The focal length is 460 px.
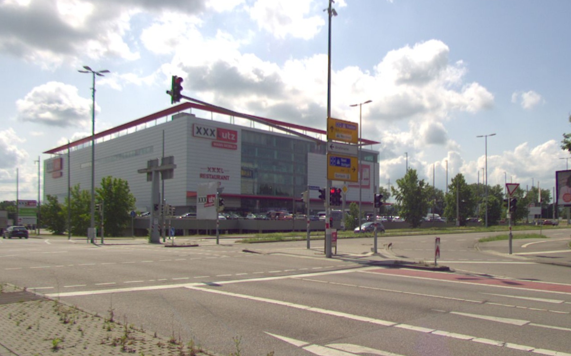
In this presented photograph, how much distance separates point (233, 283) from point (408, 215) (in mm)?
69557

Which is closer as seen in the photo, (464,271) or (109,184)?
(464,271)

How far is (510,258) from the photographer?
21.8 metres

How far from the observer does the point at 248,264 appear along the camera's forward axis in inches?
686

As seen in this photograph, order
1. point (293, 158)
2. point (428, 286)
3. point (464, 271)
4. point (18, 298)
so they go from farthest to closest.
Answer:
point (293, 158), point (464, 271), point (428, 286), point (18, 298)

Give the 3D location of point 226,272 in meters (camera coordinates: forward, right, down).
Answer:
(14.53, -1.81, 2.88)

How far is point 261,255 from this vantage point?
22207 millimetres

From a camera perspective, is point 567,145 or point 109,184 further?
point 109,184

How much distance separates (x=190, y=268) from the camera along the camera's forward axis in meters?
16.1

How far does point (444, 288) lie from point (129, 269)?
9.82 m

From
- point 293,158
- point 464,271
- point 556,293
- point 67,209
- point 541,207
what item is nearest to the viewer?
point 556,293

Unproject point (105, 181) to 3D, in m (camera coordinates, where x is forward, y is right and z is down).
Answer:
(63.79, -23.38, 0.65)

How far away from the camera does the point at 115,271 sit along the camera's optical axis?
1454cm

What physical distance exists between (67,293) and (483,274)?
39.2 ft

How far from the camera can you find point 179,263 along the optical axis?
18223 millimetres

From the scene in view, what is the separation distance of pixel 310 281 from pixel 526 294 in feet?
17.6

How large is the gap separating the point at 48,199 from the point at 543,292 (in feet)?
277

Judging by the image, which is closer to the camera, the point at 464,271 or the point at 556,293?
the point at 556,293

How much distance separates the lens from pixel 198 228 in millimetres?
61394

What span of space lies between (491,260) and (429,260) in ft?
11.5

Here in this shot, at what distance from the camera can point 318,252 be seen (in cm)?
2410

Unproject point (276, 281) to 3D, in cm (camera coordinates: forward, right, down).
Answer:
(1238, -23, 271)

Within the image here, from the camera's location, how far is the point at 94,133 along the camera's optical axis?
41.6 metres
